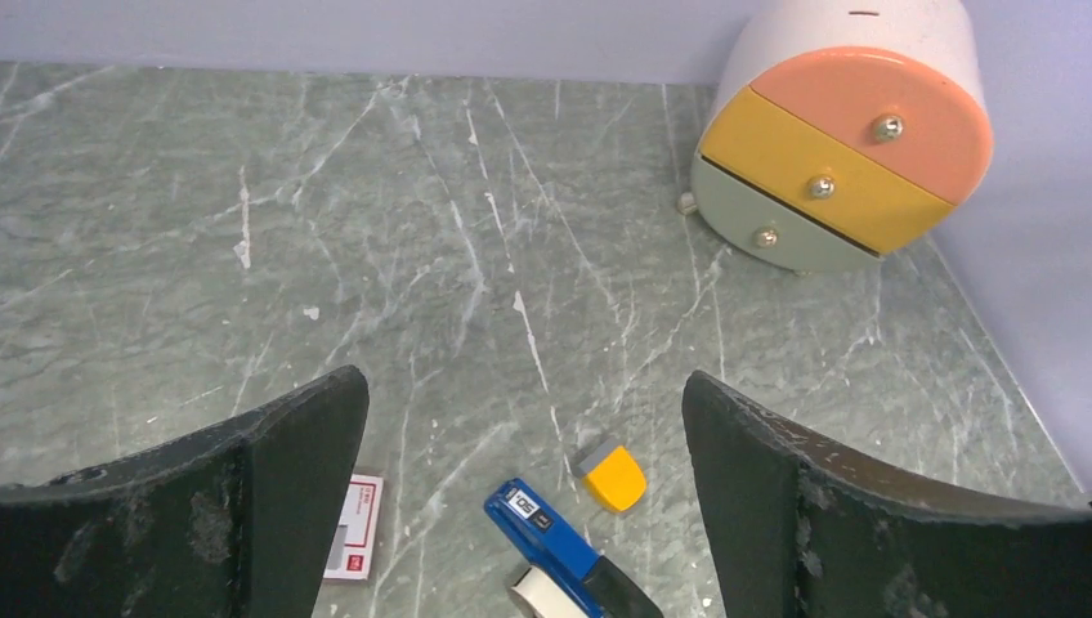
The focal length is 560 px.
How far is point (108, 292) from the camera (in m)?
0.41
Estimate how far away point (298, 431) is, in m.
0.11
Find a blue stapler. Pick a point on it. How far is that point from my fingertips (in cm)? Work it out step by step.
Where the fingertips would meet: at (521, 378), depth ≈ 14.9 cm
Blue stapler: at (604, 592), depth ≈ 37.5 cm
Ahead = object depth - fingertip depth = 37.5 - 14.9 = 22.6 cm
Right of the fingertips ≈ 4.7 cm
Down from the fingertips ≈ 17.2 cm
Straight-line distance = sqrt(ahead^2 + right^2 + down^2) = sqrt(22.6^2 + 4.7^2 + 17.2^2) = 28.8 cm
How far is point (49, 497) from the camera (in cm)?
6.2
